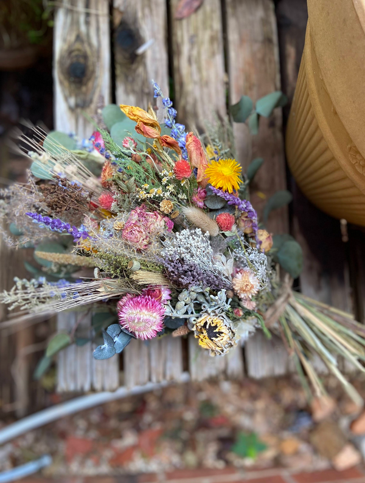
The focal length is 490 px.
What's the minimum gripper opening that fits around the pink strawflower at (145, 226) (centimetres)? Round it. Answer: The pink strawflower at (145, 226): about 5 cm.
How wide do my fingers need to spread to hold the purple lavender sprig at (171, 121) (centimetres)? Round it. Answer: It measures about 2 cm.
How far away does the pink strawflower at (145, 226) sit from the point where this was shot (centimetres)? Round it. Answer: It's 49 cm away.
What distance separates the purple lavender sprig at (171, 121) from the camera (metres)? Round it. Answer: 0.54 m or so.
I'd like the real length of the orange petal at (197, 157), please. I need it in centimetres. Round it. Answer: Looks like 6 cm.
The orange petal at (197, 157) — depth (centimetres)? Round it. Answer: Close to 51 cm.
